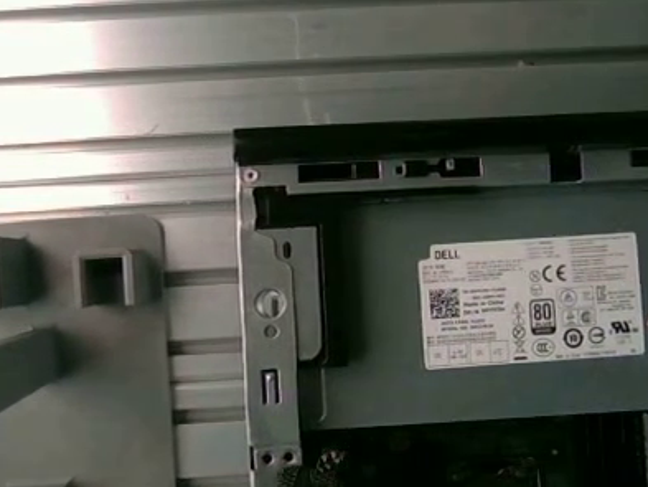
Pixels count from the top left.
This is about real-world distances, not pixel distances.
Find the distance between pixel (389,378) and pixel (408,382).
Roughly 0.6 centimetres
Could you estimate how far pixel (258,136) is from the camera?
Roughly 20.9 centimetres
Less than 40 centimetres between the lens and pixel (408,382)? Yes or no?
Yes
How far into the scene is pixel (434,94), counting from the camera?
Roughly 39.1 centimetres
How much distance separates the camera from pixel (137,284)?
Roughly 33.4 centimetres
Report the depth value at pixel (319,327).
Roughly 21.2 centimetres
